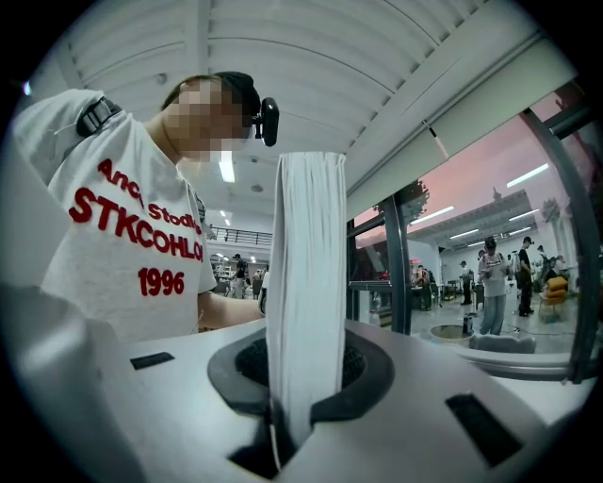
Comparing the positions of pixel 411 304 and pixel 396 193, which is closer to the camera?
pixel 411 304

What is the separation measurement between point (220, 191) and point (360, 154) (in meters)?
2.975

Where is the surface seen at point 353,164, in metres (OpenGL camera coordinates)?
(0.704, 1.149, -1.857)

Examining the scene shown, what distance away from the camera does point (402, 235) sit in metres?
1.533

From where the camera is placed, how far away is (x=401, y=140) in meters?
1.255

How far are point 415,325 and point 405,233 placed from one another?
1.144m

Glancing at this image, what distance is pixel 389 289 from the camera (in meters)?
1.499

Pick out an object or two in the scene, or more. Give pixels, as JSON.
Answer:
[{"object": "white page block", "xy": [306, 283]}]

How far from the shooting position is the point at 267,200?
334.3 centimetres

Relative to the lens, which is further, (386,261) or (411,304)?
(386,261)

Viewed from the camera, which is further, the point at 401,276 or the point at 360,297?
the point at 360,297

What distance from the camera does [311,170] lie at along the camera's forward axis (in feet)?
0.226

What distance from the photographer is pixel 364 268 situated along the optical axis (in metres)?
2.053

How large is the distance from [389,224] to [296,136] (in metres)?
1.717

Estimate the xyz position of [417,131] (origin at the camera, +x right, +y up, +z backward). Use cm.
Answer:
(121.1, 120.7, -104.9)

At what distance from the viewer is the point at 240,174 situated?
2415 mm

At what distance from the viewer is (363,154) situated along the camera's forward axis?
1651 millimetres

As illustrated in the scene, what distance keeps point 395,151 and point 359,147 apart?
47.5cm
